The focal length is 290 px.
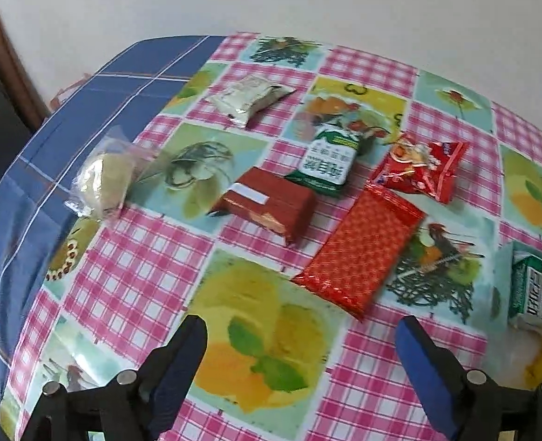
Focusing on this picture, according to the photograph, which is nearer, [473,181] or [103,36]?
[473,181]

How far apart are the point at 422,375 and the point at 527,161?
1.162ft

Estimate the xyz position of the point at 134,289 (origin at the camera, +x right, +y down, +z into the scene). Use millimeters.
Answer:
(-119, 57, 222)

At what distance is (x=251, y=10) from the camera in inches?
15.02

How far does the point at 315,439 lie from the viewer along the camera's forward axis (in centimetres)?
15.3

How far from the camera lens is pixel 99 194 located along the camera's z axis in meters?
0.239

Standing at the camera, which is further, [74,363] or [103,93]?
[103,93]

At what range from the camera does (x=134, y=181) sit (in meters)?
0.284

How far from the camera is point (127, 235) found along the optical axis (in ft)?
0.822

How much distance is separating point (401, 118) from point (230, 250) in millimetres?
237

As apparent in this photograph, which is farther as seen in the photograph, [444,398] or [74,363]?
[74,363]

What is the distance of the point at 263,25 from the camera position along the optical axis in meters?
0.397

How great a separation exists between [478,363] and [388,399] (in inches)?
3.31

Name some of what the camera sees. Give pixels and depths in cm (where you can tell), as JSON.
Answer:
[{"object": "dark red box", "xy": [268, 205], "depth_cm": 22.3}, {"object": "red dotted packet", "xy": [359, 247], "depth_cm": 21.3}, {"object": "clear-wrapped pastry", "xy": [103, 180]}, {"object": "white sachet", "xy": [247, 98], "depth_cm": 29.9}, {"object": "red bag", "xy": [422, 168], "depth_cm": 21.1}, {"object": "green-white pack", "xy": [326, 159], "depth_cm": 24.1}]

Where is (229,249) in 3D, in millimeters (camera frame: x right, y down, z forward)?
(-34, 23, 234)

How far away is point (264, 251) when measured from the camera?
230mm

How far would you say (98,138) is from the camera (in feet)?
1.108

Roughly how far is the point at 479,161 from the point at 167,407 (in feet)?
1.136
